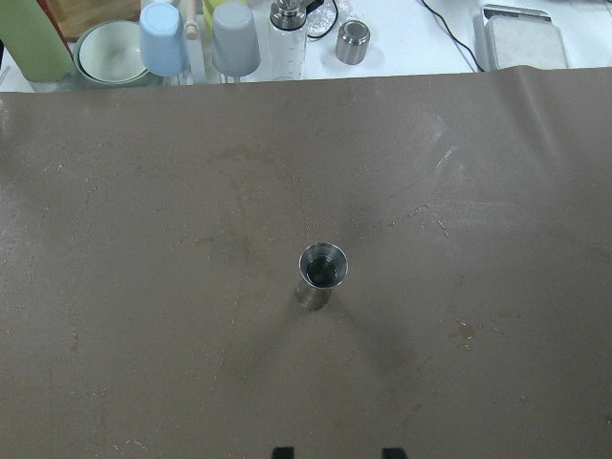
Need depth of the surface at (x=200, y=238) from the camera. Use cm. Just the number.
55
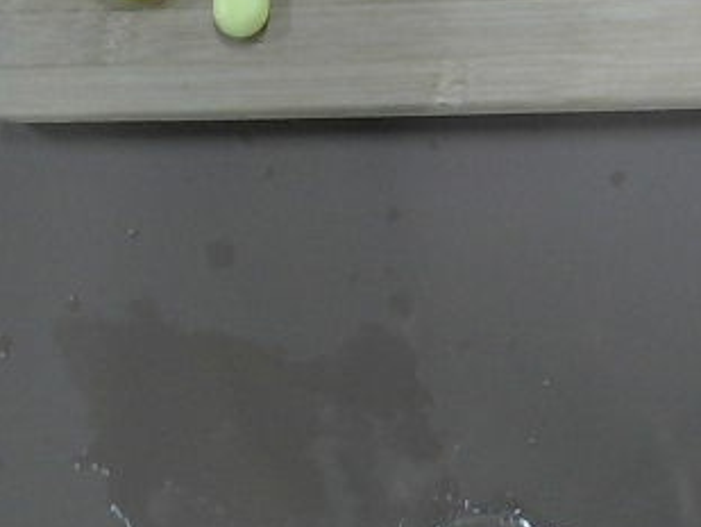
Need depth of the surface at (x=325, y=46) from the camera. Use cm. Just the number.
40
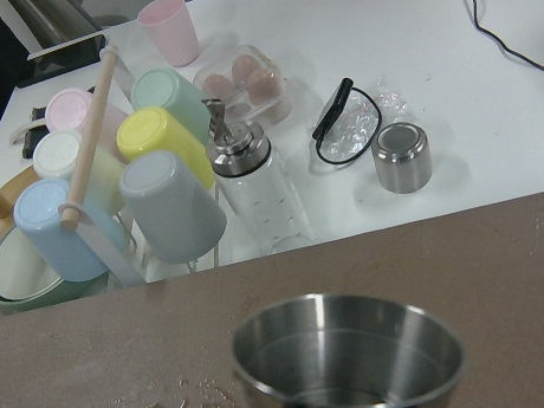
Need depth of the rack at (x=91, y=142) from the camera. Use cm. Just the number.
49
